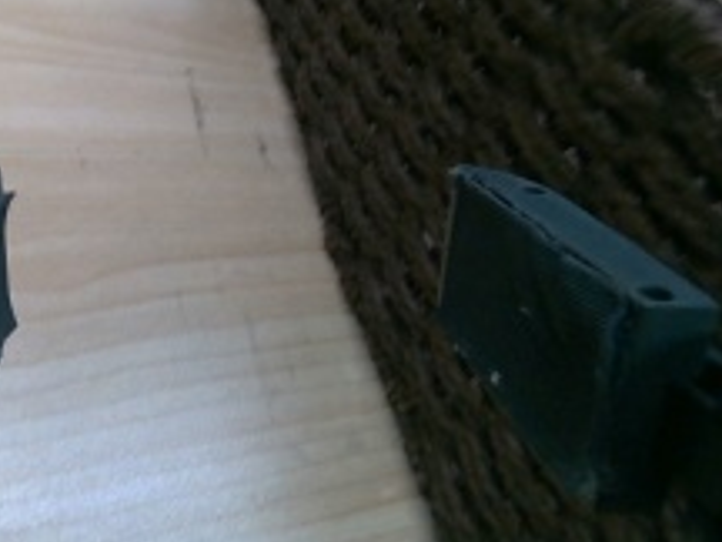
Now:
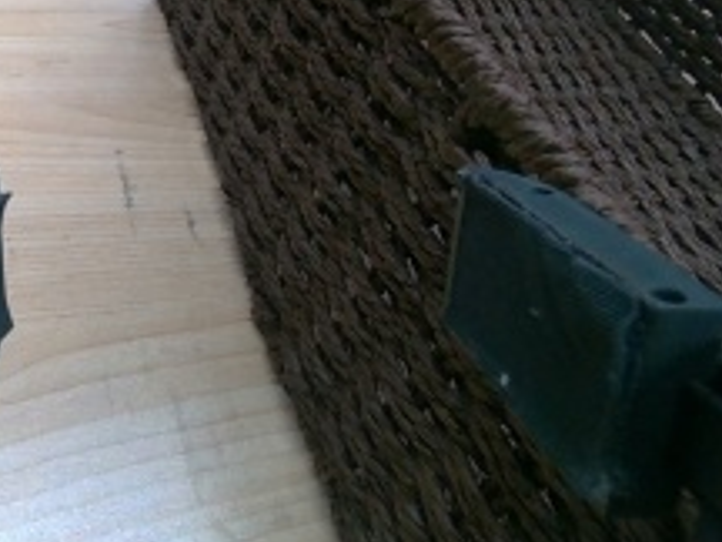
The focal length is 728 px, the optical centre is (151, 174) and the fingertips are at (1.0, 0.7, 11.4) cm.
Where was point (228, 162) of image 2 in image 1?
[308, 88]
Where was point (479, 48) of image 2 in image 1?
out of view
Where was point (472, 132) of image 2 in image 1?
[639, 47]
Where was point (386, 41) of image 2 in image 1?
out of view
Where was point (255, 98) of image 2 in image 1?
[348, 20]
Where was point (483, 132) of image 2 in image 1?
[652, 47]
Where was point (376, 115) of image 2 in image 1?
[505, 34]
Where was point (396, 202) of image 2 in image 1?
[525, 124]
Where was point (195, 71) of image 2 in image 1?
out of view
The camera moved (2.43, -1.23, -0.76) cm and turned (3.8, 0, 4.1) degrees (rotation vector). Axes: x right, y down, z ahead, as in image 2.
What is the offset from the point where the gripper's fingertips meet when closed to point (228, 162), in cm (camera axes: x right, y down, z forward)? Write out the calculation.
In image 1: (308, 88)
Lens distortion: small
Corrected for the turn = (308, 88) rotated by (-3.8, 0, -4.1) degrees = (302, 126)
Shift in x = 302 − 228 = 74 px
Pixels from centre = 302 − 151 = 151 px
Depth = (focal length × move right − pixels from centre × move ahead) ÷ shift = (728 × 2.43 − 151 × (-0.76)) ÷ 74 = (1769.04 − (-114.76)) ÷ 74 = 1883.8 ÷ 74 = 25.5 cm
Right of the camera = (x − centre x) × depth ÷ focal length = (228 − 151) × 25.5 ÷ 728 = 2.7 cm
Down from the camera = (y − centre y) × depth ÷ focal length = (162 − 174) × 25.5 ÷ 728 = -0.4 cm
From the fingertips = (right, down, depth) − fingertips = (2.7, -0.4, 25.5) − (1.0, 0.7, 11.4) = (1.7, -1.1, 14.1) cm
If I closed now, would that point be between the fingertips? no
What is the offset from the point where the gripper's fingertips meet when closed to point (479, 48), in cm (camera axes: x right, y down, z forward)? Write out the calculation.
In image 1: out of view, so can't triangulate
Depth ≈ 13.2 cm
Right of the camera = (x − centre x) × depth ÷ focal length = (479 − 151) × 13.2 ÷ 728 = 5.9 cm
Down from the camera = (y − centre y) × depth ÷ focal length = (48 − 174) × 13.2 ÷ 728 = -2.3 cm
From the fingertips = (right, down, depth) − fingertips = (5.9, -2.3, 13.2) − (1.0, 0.7, 11.4) = (4.9, -3.0, 1.8) cm
If I closed now, would that point be between the fingertips? no
